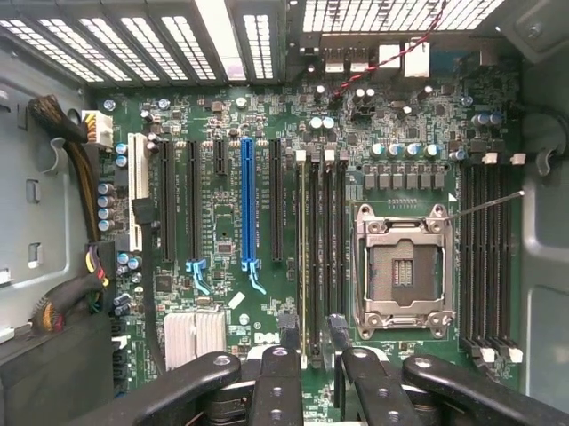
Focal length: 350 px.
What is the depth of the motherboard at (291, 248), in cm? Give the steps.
True span ≈ 30.8 cm
Endpoints: (117, 262), (519, 231)
Span in pixels = √((519 - 117)² + (262 - 231)²) = 403 px
Depth = focal length · true span / span in pixels = 350 · 30.8 / 403 = 26.7 cm
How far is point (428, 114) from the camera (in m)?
0.27
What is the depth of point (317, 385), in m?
0.27
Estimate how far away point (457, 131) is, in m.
0.27
